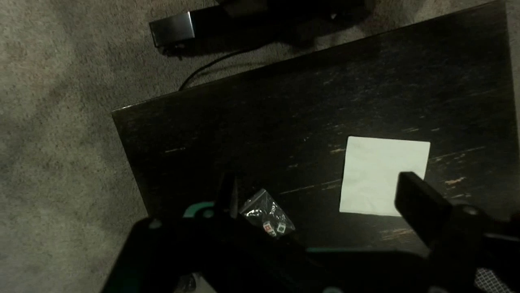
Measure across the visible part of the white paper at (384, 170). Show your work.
Actual span ≈ 16.1 cm
Opposite edges: (381, 214), (387, 139)
Span in the image = sqrt((387 - 381)^2 + (214 - 139)^2) = 75 px
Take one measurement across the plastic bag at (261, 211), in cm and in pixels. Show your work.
Actual span ≈ 10.9 cm
Opposite edges: (250, 198), (281, 235)
Span in the image = sqrt((281 - 250)^2 + (235 - 198)^2) = 48 px
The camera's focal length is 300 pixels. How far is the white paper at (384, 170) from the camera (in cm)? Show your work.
Distance = focal length * actual span / span in the image = 300 * 16.1 / 75 = 64.4 cm
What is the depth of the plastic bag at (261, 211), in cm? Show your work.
Distance = focal length * actual span / span in the image = 300 * 10.9 / 48 = 68.1 cm
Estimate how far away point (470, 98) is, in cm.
56.8
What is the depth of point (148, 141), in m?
0.675
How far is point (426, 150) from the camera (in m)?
0.596
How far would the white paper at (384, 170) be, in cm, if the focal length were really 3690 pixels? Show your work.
Distance = focal length * actual span / span in the image = 3690 * 16.1 / 75 = 792.1 cm
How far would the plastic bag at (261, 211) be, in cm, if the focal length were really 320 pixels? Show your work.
Distance = focal length * actual span / span in the image = 320 * 10.9 / 48 = 72.7 cm
